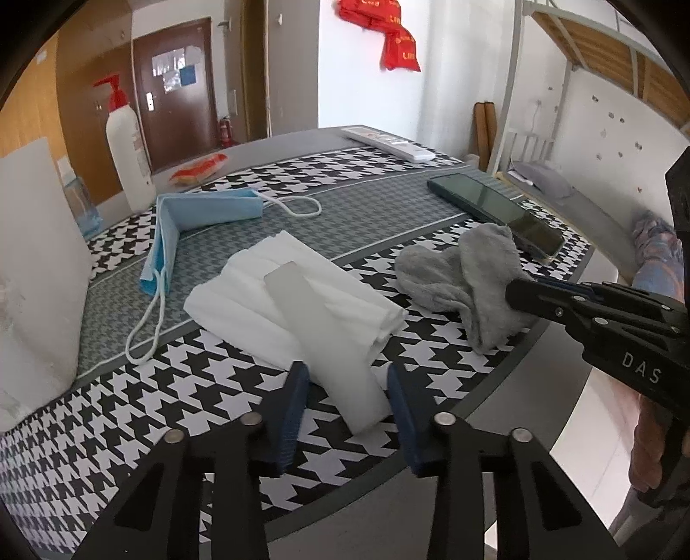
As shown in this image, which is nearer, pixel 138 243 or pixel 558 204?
pixel 138 243

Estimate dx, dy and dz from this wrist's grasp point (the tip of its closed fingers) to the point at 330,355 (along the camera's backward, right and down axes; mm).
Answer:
(4, -7, -8)

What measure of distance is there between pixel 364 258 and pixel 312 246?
0.135 feet

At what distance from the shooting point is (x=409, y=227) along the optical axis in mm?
222

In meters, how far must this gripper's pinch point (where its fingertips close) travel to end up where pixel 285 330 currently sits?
0.038

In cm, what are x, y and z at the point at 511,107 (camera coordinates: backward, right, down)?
(-81.2, 77.0, -90.3)

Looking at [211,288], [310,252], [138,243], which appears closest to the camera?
[211,288]

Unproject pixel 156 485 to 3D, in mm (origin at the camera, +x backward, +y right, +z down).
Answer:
(-47, -55, 53)

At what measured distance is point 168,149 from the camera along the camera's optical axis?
247.8 centimetres

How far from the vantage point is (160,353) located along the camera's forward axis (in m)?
0.131

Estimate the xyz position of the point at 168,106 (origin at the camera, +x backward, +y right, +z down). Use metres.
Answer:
(-2.077, -2.240, -2.426)

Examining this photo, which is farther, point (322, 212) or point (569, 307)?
point (322, 212)

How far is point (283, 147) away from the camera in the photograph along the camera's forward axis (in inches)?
14.94

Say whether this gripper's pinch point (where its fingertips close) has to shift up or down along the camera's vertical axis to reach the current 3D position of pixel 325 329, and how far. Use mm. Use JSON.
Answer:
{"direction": "up", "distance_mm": 20}

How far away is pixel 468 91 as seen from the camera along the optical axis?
53.57 inches

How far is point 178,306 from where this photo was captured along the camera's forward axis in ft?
0.512

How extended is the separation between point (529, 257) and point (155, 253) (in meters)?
0.311

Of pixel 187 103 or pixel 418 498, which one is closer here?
pixel 418 498

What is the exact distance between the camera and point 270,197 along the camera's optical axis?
0.828 feet

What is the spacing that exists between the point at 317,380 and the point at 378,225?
0.148 meters

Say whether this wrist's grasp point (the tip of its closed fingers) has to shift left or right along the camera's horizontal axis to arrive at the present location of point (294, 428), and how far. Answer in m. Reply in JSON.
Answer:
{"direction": "left", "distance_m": 0.018}

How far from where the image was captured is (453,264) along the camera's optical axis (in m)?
0.164

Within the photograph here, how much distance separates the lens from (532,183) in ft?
3.454

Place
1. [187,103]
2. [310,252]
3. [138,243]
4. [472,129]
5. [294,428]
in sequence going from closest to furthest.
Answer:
[294,428]
[310,252]
[138,243]
[472,129]
[187,103]

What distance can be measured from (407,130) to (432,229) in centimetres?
159.8

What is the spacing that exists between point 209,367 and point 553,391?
0.672ft

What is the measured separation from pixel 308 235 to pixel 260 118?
2674 mm
